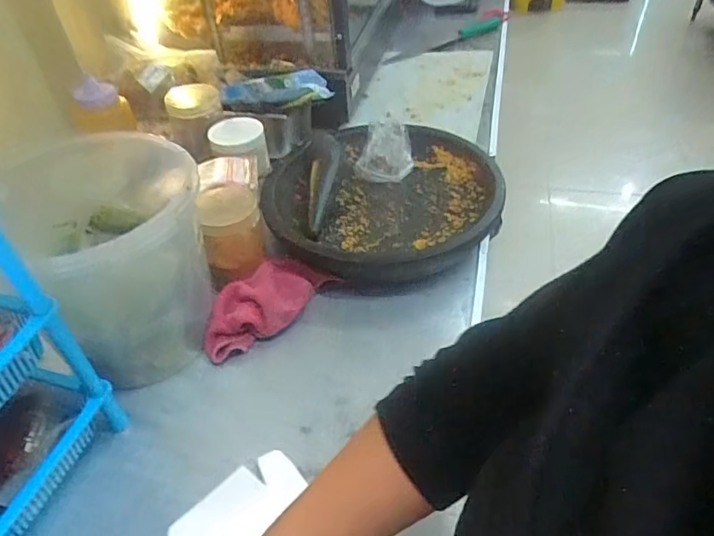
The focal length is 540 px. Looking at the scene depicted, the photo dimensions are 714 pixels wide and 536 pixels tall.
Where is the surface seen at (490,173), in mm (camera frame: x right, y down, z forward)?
(221, -156, 896)

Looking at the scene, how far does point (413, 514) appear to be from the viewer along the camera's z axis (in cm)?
41.7

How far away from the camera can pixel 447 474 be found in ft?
1.432

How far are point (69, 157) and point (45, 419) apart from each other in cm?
37.9

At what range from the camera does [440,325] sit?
74.4 cm

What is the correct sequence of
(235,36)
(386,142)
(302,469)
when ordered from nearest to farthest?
(302,469), (386,142), (235,36)

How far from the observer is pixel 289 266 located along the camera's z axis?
771mm

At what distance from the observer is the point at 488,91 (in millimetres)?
1243

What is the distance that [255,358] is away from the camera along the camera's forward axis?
69.8 cm

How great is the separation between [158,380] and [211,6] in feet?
2.643

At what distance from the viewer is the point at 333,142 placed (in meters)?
0.961

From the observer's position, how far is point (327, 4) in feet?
3.653

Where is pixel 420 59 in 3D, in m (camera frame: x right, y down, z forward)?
(0.160, -0.529, 1.371)

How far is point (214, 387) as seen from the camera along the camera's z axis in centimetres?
67.0

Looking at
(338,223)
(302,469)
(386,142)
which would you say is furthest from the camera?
(386,142)

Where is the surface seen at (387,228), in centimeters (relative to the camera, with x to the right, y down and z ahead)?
(4.7, -6.0, 81.9)

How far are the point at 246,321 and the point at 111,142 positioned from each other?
1.046ft

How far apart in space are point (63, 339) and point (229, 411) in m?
0.203

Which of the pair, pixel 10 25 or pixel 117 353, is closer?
pixel 117 353

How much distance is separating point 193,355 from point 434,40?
122.0cm

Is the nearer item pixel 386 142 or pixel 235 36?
pixel 386 142

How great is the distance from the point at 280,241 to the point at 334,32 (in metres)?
0.723

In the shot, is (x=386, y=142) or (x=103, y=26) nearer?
(x=386, y=142)
